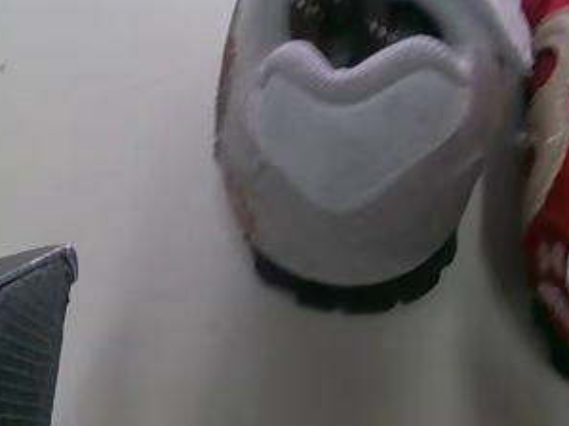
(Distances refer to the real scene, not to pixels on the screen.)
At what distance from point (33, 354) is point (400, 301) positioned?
0.10m

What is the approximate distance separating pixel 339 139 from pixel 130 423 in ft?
0.26

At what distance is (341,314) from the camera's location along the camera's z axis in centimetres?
17.0

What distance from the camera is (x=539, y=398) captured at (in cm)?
15.3

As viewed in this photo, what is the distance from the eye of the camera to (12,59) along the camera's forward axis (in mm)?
241

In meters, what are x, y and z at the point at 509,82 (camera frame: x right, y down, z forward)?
(0.043, -0.025, 0.148)

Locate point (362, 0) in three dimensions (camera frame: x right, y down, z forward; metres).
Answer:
(0.014, -0.040, 0.143)

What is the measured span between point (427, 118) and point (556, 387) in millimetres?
66

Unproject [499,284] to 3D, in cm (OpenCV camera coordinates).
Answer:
(4.9, 1.6, 17.0)

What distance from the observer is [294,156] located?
133 millimetres

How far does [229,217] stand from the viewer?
0.624 feet

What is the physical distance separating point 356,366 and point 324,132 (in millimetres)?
57

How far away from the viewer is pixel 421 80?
0.432 feet

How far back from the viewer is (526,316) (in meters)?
0.16

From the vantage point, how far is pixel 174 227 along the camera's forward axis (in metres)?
0.19

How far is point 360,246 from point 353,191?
14 mm

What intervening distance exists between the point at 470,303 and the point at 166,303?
0.07 metres

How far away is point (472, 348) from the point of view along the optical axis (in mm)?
161
